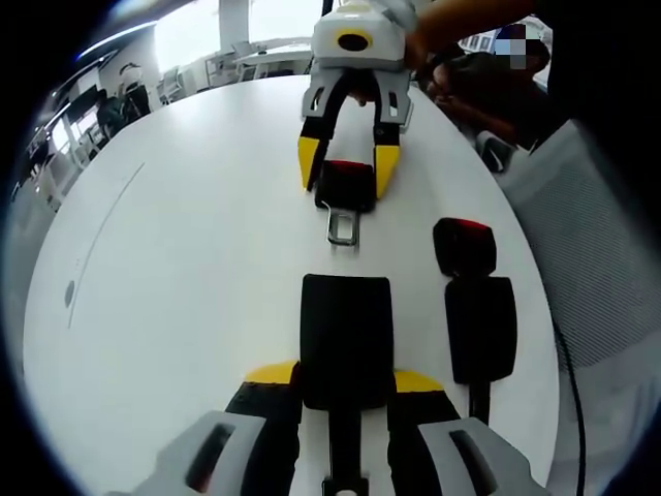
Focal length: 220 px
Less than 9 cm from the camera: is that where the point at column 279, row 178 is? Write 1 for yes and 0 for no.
0
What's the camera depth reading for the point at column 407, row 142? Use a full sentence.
The estimated depth of the point at column 407, row 142 from the camera is 25.6 cm.
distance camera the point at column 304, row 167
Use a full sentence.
Along the camera's viewing axis, the point at column 304, row 167 is 17.9 cm out.
